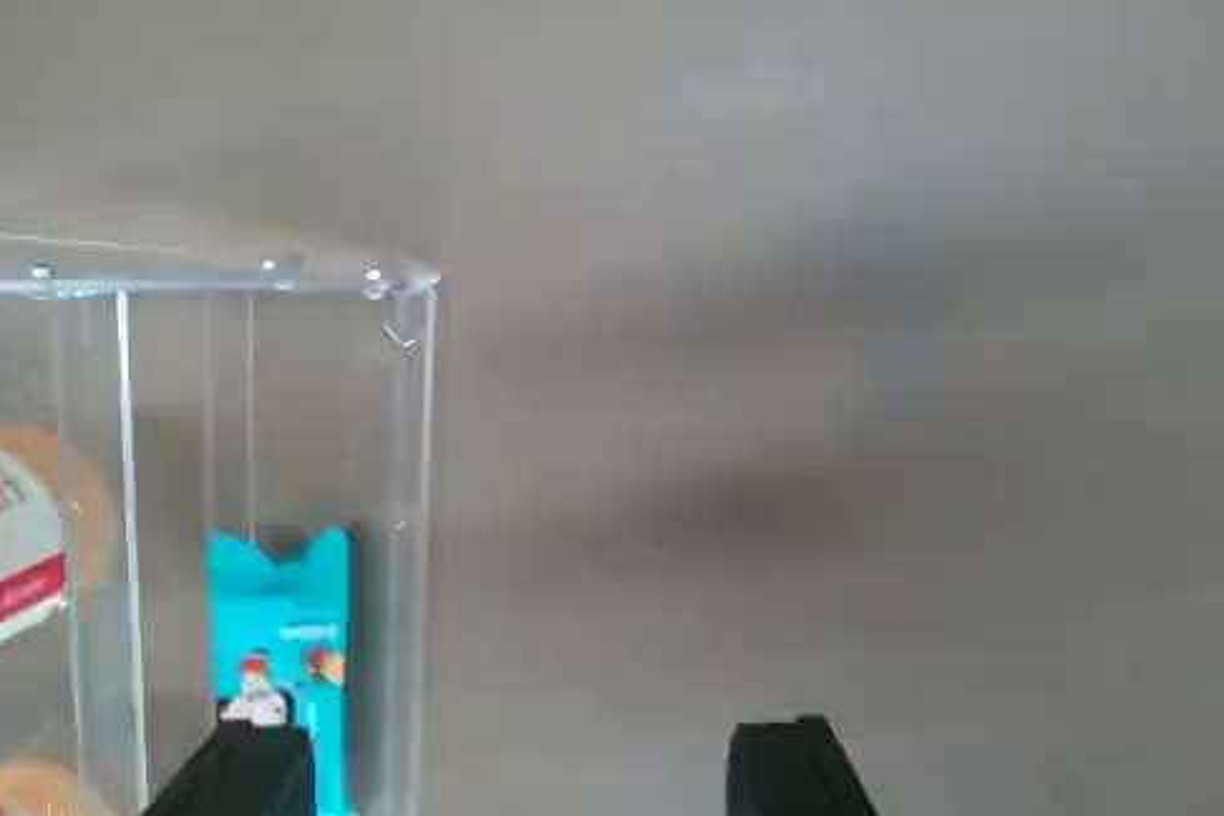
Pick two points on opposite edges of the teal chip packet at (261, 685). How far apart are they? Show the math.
Physical size ≈ 4.9 cm
Edges: (212, 687), (348, 684)
Size in the image = √((348 − 212)² + (687 − 684)²) = 136 px
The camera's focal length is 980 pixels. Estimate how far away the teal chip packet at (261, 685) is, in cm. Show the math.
Depth = focal length × physical size / size in the image = 980 × 4.9 / 136 = 35.3 cm
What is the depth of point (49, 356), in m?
0.388
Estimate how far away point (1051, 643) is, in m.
0.344
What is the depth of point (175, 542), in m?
0.398
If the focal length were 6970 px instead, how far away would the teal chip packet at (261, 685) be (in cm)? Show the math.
Depth = focal length × physical size / size in the image = 6970 × 4.9 / 136 = 251.1 cm
